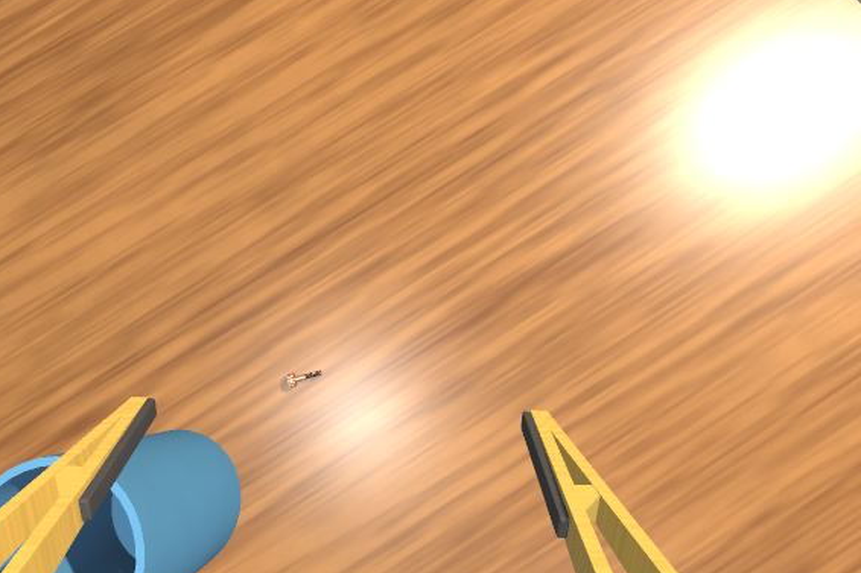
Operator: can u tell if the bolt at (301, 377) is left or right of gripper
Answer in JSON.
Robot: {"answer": "left"}
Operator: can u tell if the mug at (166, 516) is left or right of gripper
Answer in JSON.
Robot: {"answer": "left"}
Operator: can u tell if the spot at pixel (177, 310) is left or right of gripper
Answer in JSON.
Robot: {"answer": "left"}
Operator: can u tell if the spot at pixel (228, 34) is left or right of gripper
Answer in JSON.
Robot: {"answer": "left"}
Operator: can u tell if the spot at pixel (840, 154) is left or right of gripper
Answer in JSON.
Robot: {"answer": "right"}
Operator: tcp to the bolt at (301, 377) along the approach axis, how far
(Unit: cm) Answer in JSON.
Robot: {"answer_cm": 14.7}
